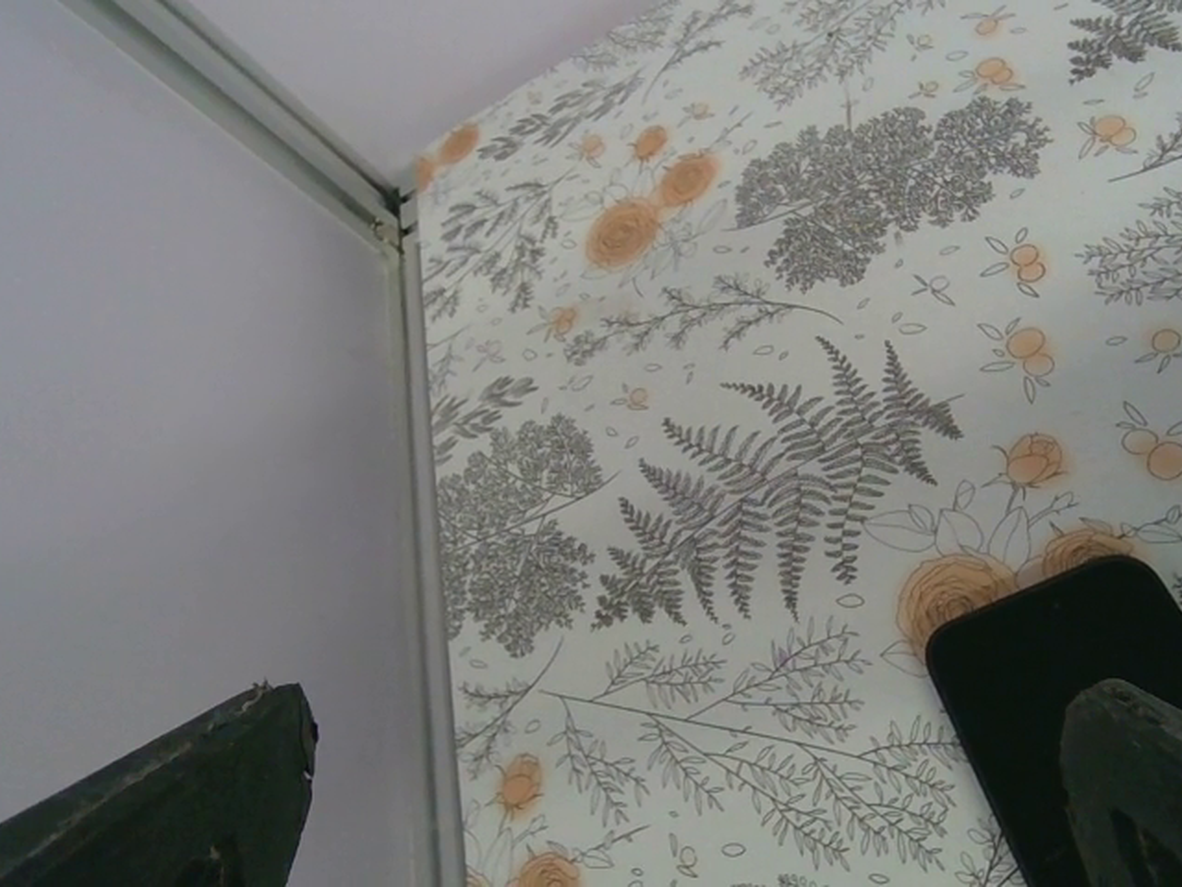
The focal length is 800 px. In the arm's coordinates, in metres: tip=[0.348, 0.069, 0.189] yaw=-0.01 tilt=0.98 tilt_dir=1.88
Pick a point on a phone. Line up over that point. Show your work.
Phone: pixel (1094, 627)
Where the gripper would land: (942, 797)
Offset right in the image ≈ 0.052 m
Offset up in the image ≈ 0.044 m
Image right, in the arm's axes = (cos(yaw), sin(yaw)) = (cos(-0.01), sin(-0.01)) = (1.000, -0.010)
Image up, in the arm's axes = (-sin(yaw), cos(yaw)) = (0.010, 1.000)
Move = offset right × image right + offset up × image up = 0.052 × (1.000, -0.010) + 0.044 × (0.010, 1.000) = (0.052, 0.043) m
Goal = tip + move = (0.348, 0.069) + (0.052, 0.043) = (0.400, 0.112) m
Length of the move = √(0.052² + 0.043²) = 0.067 m
Lined up to begin with (within 0.02 m)? 0.067 ≥ 0.02, so no
